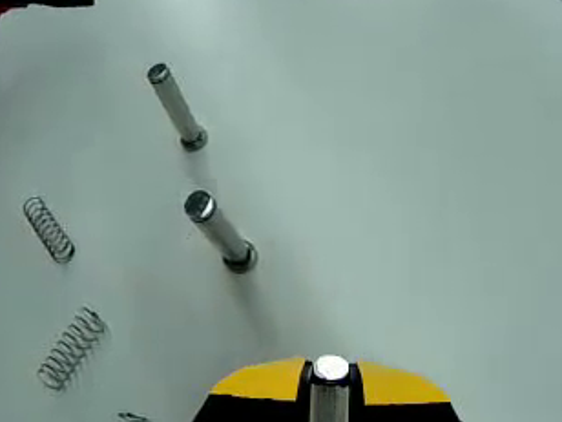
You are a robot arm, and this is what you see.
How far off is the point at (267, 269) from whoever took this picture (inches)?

7.3 in.

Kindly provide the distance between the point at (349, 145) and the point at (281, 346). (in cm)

11.2 cm.

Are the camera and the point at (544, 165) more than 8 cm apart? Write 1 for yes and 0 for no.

1

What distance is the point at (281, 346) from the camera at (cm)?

16.9 cm.

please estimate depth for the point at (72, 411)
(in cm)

16.7 cm.

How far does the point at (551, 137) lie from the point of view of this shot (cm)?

18.9 cm.

